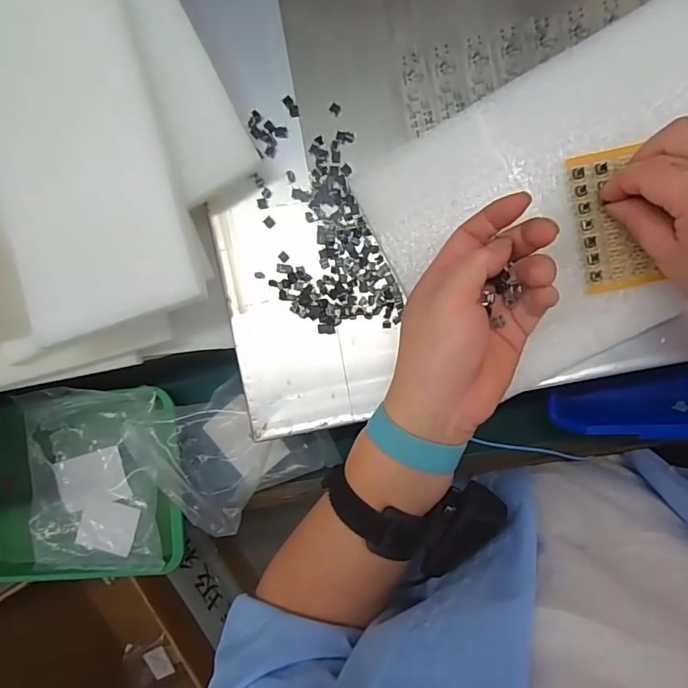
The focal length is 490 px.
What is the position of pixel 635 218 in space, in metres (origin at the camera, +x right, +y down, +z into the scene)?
(0.171, -0.072, 0.300)

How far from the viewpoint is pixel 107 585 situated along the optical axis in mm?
1148

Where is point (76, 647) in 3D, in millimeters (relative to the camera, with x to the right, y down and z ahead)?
(-621, 706, 1081)

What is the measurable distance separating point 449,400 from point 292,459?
0.712 feet

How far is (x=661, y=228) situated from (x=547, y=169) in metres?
0.084

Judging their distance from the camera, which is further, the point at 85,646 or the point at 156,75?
the point at 85,646

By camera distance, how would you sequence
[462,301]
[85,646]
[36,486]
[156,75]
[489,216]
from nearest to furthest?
[462,301]
[489,216]
[156,75]
[36,486]
[85,646]

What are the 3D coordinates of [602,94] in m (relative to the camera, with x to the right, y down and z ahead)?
(0.164, -0.156, 0.330)

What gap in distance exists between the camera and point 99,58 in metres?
0.374

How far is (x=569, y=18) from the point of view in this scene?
0.347 m

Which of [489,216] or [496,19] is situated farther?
[496,19]

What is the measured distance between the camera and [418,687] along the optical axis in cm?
20.9

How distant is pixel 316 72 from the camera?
36.5 cm

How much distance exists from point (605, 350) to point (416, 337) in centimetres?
14.2

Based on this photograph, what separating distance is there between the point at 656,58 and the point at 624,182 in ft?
0.318

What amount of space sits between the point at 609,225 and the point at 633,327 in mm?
67

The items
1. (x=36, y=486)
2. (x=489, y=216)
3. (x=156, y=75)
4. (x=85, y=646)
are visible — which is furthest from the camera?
(x=85, y=646)

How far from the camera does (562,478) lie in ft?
1.257

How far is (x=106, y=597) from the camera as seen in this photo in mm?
1146

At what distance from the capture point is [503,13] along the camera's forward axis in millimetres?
351

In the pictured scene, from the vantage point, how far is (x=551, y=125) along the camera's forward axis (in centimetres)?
33.3

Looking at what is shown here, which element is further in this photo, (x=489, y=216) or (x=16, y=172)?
(x=16, y=172)

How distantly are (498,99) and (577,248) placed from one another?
0.360ft
